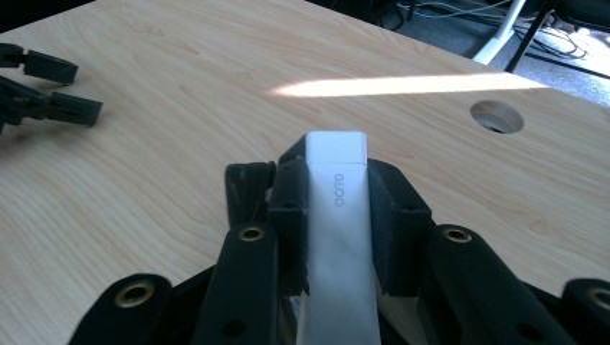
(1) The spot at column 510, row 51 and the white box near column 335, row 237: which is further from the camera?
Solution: The spot at column 510, row 51.
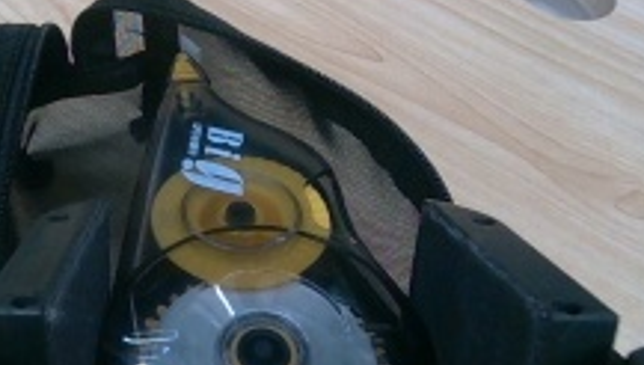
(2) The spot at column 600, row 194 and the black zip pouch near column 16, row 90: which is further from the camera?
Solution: The spot at column 600, row 194.
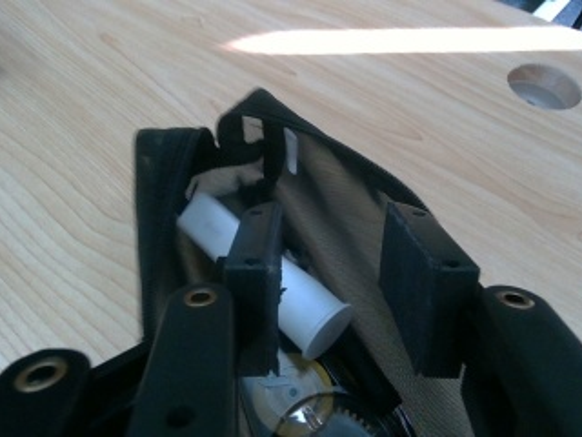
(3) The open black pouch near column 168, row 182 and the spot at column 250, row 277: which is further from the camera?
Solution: The open black pouch near column 168, row 182.
